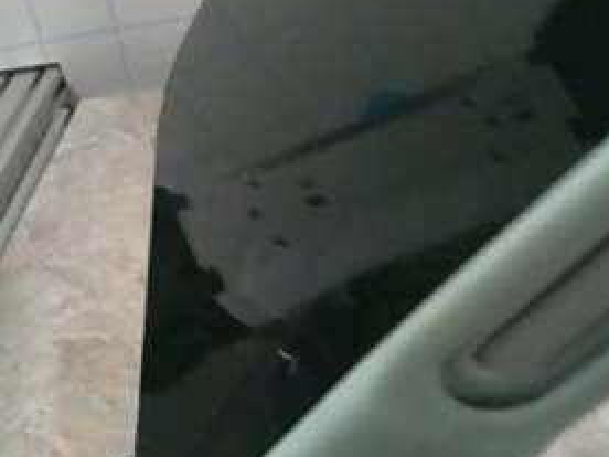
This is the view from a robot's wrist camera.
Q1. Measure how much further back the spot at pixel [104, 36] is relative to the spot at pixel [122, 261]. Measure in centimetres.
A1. 20

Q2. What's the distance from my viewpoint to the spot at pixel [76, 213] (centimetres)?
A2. 53

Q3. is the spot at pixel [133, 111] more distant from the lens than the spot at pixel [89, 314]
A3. yes

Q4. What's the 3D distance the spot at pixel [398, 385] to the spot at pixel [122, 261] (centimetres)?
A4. 44

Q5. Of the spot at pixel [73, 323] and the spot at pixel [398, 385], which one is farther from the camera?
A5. spot at pixel [73, 323]

